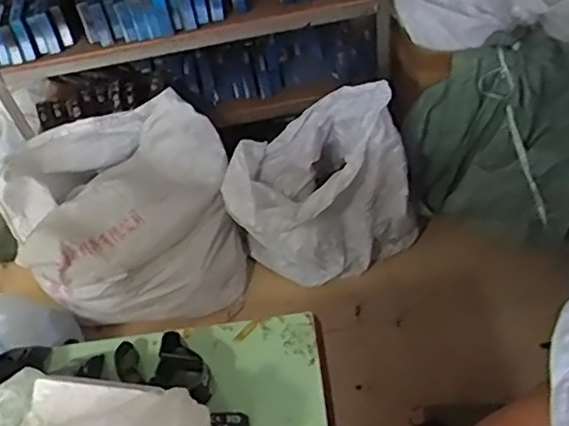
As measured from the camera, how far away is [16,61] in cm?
158.1

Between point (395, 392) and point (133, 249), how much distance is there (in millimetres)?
833

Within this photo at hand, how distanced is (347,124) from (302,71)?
282 millimetres

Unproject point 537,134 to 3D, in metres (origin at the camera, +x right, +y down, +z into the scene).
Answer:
(0.631, -0.198, 1.560)

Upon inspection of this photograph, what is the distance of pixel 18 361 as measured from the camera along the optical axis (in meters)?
0.999

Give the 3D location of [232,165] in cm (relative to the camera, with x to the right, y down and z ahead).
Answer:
(-13.9, -12.7, 163.4)

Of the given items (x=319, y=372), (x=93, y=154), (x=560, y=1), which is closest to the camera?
(x=319, y=372)

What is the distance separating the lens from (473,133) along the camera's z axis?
1.679 metres

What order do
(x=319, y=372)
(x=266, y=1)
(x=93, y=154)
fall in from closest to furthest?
(x=319, y=372) < (x=266, y=1) < (x=93, y=154)

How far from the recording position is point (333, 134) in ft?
5.683

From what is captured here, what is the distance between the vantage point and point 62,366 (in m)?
0.984

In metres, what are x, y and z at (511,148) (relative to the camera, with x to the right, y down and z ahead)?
(0.596, -0.169, 1.639)

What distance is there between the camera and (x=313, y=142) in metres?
1.787

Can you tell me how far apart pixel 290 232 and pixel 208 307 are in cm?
34.6

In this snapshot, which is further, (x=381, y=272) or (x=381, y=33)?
(x=381, y=272)

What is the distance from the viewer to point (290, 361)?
95.5cm

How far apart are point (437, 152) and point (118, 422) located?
1262 mm

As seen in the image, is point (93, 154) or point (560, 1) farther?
point (93, 154)

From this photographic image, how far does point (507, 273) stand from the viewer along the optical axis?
1845 millimetres

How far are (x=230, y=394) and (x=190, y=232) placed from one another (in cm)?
85.7

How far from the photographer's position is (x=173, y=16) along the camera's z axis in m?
1.574

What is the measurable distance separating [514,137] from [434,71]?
10.56 inches

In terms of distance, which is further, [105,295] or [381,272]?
[381,272]
